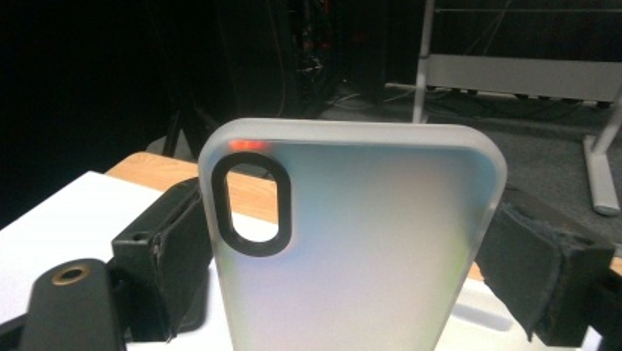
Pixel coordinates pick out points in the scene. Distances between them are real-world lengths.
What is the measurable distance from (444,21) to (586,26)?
1.678ft

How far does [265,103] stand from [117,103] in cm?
61.4

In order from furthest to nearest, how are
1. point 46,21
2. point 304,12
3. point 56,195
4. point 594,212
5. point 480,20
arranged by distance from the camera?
point 304,12 → point 480,20 → point 594,212 → point 46,21 → point 56,195

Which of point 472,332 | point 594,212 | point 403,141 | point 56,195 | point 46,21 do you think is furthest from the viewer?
point 594,212

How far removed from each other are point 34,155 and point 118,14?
0.572m

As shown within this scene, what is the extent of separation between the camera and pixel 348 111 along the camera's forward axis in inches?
75.58

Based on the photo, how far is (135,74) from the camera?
4.265 ft

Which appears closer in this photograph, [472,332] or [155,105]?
[472,332]

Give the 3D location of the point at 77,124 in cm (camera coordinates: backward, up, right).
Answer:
(-113.8, 17.8, -82.0)

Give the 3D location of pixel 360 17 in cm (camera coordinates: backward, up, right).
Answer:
(-158.0, 75.9, 23.9)

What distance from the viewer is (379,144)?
2.70 inches

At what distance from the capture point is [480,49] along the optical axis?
1.448 metres

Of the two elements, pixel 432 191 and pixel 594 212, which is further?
pixel 594 212

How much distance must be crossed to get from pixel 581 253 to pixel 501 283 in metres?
0.024

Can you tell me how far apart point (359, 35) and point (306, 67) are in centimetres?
30.7

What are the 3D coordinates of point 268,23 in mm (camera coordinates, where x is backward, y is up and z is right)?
(-1277, 592, -165)

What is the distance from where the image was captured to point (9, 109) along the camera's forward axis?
0.946 meters

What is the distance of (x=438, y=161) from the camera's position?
0.070 meters

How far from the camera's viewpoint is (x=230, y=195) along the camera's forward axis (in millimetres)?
509

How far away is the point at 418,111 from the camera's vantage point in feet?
5.283

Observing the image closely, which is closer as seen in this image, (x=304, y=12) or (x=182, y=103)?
(x=182, y=103)

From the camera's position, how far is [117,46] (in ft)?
3.944

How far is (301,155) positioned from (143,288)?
0.140 ft
